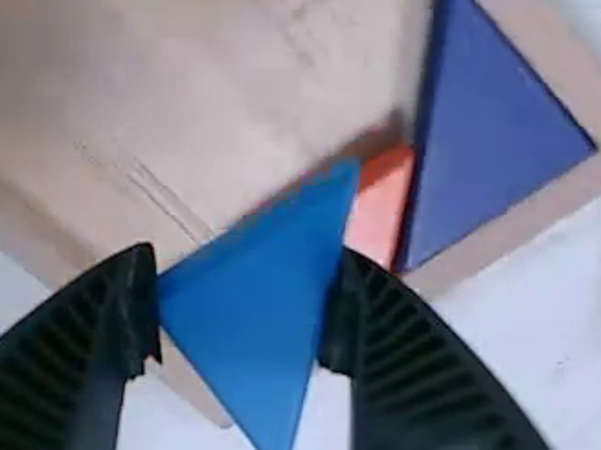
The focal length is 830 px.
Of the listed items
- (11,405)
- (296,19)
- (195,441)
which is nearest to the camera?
(11,405)

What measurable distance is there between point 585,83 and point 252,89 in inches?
2.54

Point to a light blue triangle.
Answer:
[263,307]

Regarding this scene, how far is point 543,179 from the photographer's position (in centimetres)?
17.4

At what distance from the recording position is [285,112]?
17.1 centimetres

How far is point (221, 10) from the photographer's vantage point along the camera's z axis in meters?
0.159

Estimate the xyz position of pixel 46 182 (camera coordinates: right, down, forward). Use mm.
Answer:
(-56, -9, 178)

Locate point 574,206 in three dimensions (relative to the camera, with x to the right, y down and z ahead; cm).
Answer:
(5.7, -0.4, 17.8)

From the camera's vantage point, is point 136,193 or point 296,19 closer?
point 296,19

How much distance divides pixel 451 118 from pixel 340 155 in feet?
0.081

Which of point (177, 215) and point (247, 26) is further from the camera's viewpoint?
point (177, 215)

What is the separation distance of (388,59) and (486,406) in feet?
0.280

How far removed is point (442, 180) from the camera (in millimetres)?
174

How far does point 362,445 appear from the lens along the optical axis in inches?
3.65

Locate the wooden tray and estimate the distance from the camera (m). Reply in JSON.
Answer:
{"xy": [160, 46], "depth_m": 0.162}

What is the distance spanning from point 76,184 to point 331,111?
5.8 centimetres

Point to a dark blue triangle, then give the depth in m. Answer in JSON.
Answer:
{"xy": [489, 122], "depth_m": 0.167}

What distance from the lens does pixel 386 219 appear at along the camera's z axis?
0.176 meters

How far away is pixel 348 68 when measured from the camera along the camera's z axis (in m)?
0.166

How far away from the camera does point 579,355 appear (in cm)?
21.0
